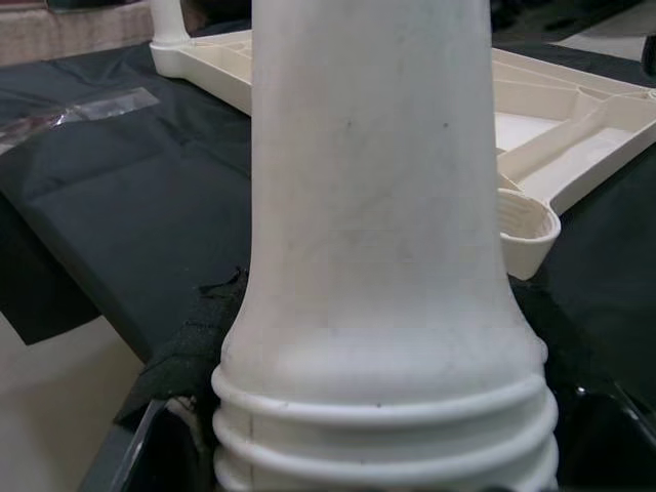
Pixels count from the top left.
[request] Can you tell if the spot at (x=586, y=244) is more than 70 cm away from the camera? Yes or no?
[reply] No.
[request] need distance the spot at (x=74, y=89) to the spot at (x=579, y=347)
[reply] The distance is about 59 cm.
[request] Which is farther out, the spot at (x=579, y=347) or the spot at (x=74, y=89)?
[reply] The farther one is the spot at (x=74, y=89).
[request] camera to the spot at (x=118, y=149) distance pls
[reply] About 39 cm.
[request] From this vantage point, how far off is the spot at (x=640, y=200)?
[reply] Maybe 33 cm.
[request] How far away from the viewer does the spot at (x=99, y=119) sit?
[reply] Roughly 43 cm from the viewpoint.
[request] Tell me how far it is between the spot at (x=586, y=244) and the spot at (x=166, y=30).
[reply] approx 52 cm
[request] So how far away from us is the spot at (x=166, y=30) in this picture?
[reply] Maybe 52 cm.
